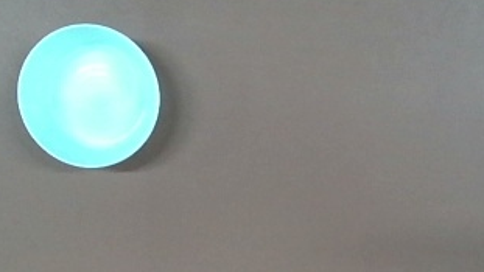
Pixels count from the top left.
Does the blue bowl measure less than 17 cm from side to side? Yes.
